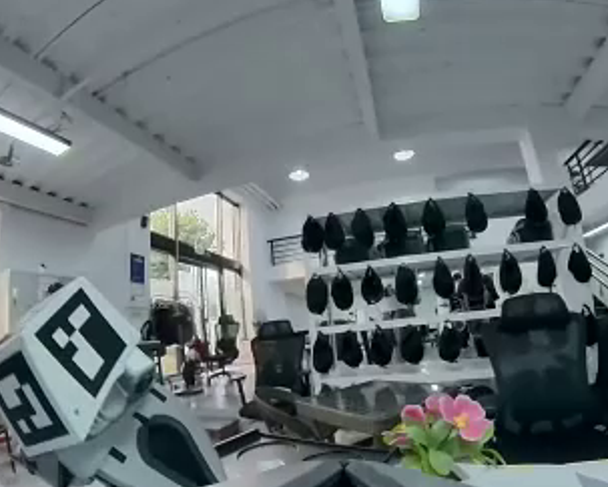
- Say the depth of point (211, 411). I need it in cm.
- 294.8 centimeters
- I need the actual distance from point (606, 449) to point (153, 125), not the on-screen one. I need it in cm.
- 381.9 centimeters
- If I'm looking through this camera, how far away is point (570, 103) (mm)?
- 2183 millimeters
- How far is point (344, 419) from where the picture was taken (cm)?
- 109.4 centimeters
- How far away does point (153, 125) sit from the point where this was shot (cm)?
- 269.4 centimeters
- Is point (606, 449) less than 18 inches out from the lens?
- no
